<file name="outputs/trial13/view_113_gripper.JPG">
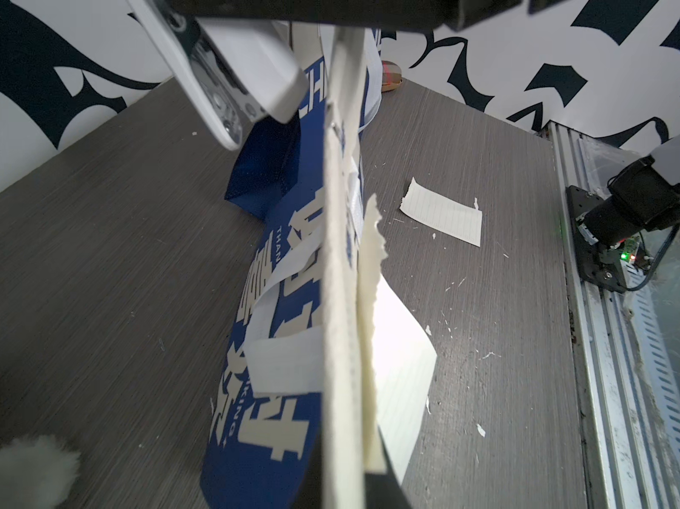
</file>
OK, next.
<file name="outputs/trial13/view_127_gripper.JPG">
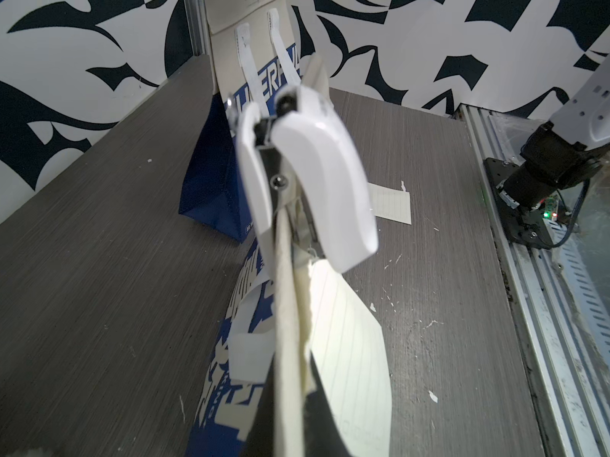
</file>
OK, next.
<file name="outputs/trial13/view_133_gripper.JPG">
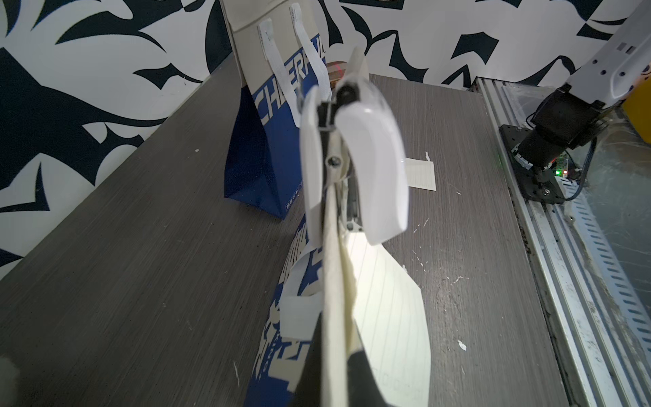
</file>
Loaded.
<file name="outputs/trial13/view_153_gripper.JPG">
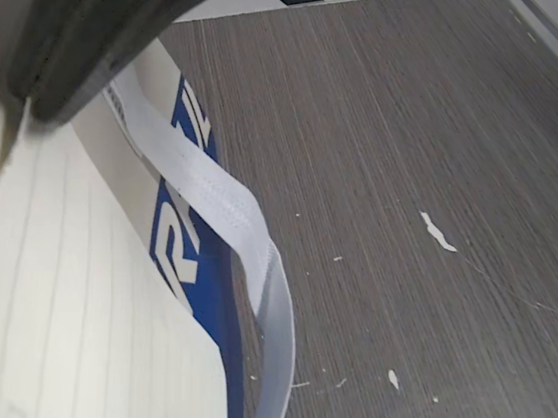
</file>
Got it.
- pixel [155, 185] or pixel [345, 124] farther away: Pixel [345, 124]
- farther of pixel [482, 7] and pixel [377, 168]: Pixel [482, 7]
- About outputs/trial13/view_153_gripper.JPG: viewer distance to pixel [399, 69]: 529 mm
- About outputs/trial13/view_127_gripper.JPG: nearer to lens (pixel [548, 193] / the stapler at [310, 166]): The stapler at [310, 166]
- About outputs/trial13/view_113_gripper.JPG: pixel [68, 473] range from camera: 223 mm
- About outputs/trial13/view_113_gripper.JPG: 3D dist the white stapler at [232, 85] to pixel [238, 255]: 260 mm
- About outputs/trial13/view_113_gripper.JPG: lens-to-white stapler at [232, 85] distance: 105 mm
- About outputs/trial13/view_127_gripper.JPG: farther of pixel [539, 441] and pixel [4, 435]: Pixel [539, 441]
